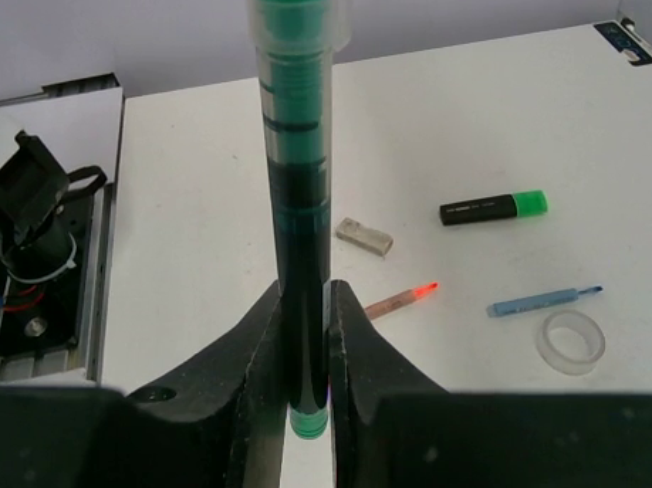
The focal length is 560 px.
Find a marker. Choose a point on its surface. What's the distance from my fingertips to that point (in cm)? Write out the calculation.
Where the fingertips would meet: at (312, 292), depth ≈ 14.9 cm
Marker: at (520, 204), depth ≈ 55.3 cm
Ahead = object depth - fingertip depth = 55.3 - 14.9 = 40.4 cm
Right of the fingertips ≈ 19.0 cm
Down from the fingertips ≈ -4.2 cm
Straight-line distance = sqrt(ahead^2 + right^2 + down^2) = sqrt(40.4^2 + 19.0^2 + (-4.2)^2) = 44.8 cm
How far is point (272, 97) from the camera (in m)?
0.07
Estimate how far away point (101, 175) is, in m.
0.59
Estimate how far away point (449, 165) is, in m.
0.62
